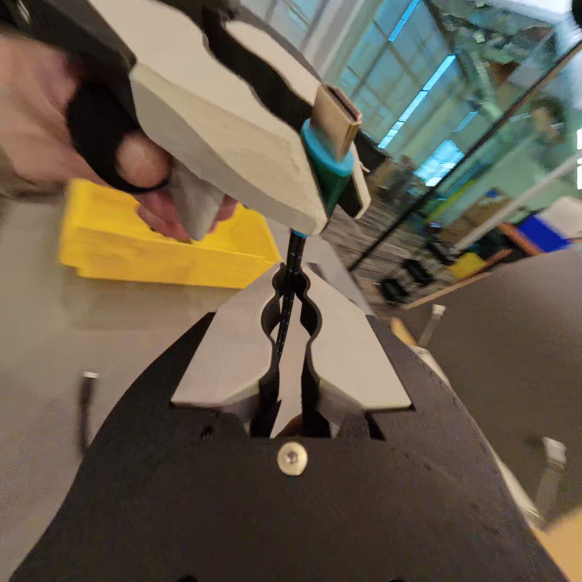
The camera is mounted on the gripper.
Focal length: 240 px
**Which is closer to where the photo was taken from, the spot at pixel [389, 426] or the spot at pixel [419, 8]? Reply in plain English.**
The spot at pixel [389, 426] is closest.

**How far back from the lens is the spot at pixel [579, 156]? Roughly is fine. Reply in plain English.**
Close to 276 cm.

**Range to the spot at pixel [349, 375]? Roughly is fine. Reply in plain English.**
Approximately 7 cm.

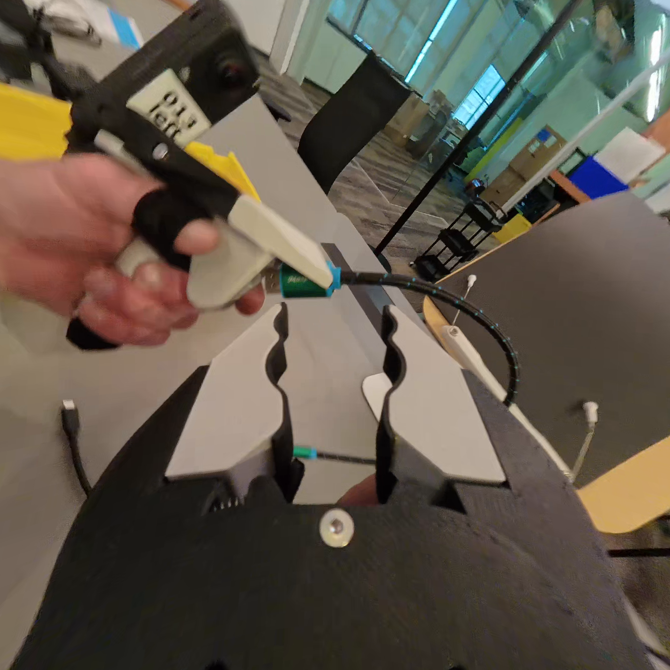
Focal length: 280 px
**Which is closer to where the photo was taken from, the spot at pixel [455, 17] or the spot at pixel [214, 224]? Reply in plain English.**
The spot at pixel [214, 224] is closest.

**How far back from the lens is the spot at pixel [325, 158]? Roughly is fine. Reply in plain English.**
Close to 113 cm.

**Range to the spot at pixel [133, 399]? Roughly is fine. Reply in plain English.**
Approximately 30 cm.

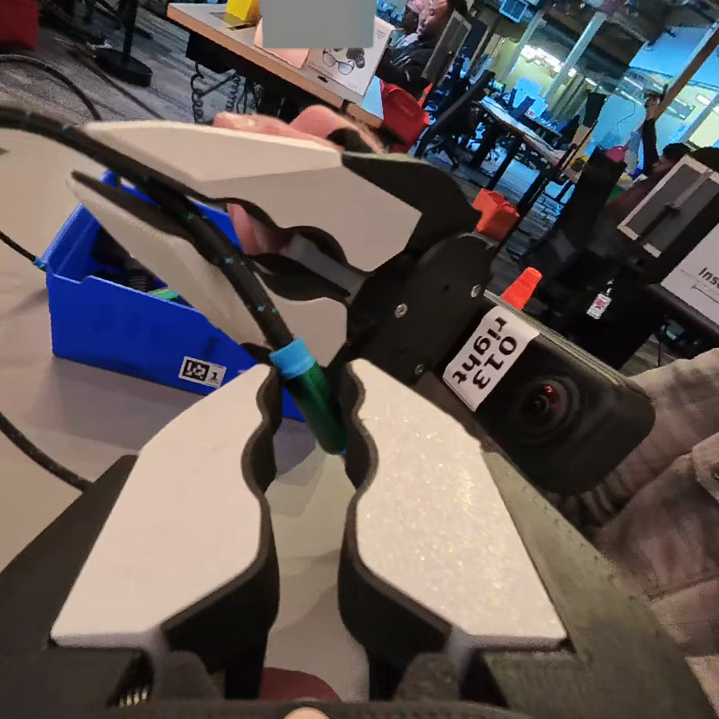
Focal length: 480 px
**Which is closer to where the photo was taken from, the spot at pixel [130, 498] or the spot at pixel [625, 221]? Reply in plain English.**
The spot at pixel [130, 498] is closest.

**How far back from the lens is the spot at pixel [537, 480]? Roughly is fine. Reply in plain English.**
Close to 17 cm.

**Range to the spot at pixel [553, 320]? Roughly is fine. Reply in plain English.**
Approximately 256 cm.

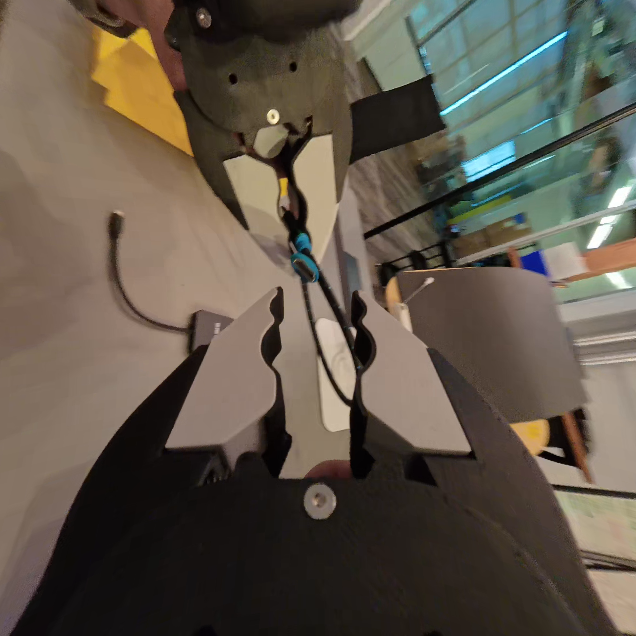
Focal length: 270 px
**Which is closer to where the photo was taken from, the spot at pixel [381, 245] or the spot at pixel [565, 77]? Reply in plain English.**
The spot at pixel [381, 245] is closest.

**How far back from the lens is the spot at pixel [177, 3]? Roughly is fine. Reply in plain English.**
Close to 11 cm.

**Range to the spot at pixel [506, 60]? Roughly is fine. Reply in plain English.**
Approximately 464 cm.

